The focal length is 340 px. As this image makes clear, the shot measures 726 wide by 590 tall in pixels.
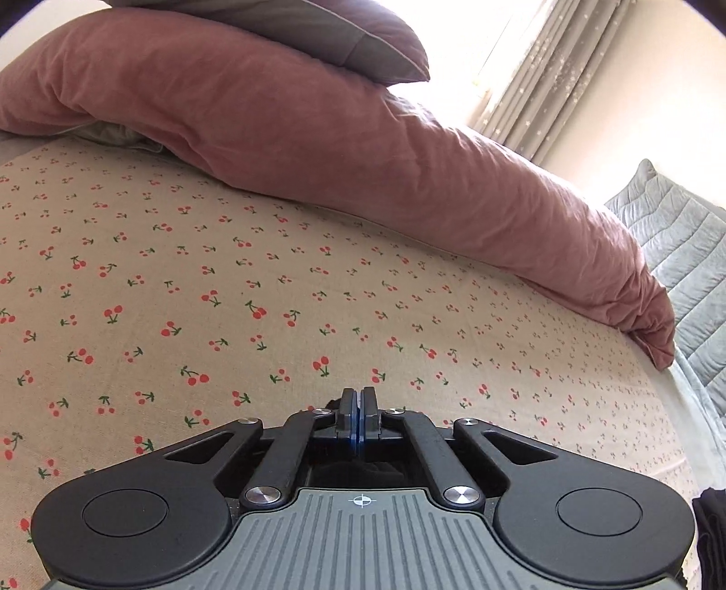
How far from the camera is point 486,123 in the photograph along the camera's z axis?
1.84 meters

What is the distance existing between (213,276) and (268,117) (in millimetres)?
183

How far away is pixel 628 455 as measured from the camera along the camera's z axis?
317 mm

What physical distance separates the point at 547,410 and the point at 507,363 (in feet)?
0.22

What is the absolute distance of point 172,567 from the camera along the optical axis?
0.04m

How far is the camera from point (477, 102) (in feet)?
6.14

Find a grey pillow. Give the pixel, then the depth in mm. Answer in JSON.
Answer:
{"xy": [317, 36], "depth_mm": 329}

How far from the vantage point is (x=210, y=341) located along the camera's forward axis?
0.20 metres

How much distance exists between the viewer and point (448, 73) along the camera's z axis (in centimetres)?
177.0

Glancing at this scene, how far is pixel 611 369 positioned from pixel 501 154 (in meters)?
0.42

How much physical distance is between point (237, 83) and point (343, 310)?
0.27 meters

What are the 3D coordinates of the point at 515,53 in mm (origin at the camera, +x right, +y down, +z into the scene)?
(982, -1685, 1549)

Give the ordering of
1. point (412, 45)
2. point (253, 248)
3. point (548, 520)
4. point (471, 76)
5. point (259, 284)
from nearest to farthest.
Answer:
point (548, 520), point (259, 284), point (253, 248), point (412, 45), point (471, 76)

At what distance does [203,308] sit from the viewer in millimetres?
221

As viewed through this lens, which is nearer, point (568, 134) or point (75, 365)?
point (75, 365)

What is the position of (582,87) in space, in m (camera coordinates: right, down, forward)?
(1.526, -1.581, 1.602)

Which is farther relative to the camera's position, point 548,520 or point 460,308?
point 460,308

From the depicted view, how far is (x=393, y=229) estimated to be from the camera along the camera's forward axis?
1.387ft

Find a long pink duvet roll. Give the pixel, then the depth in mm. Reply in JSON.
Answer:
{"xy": [363, 150], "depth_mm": 336}

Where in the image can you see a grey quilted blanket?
(681, 245)
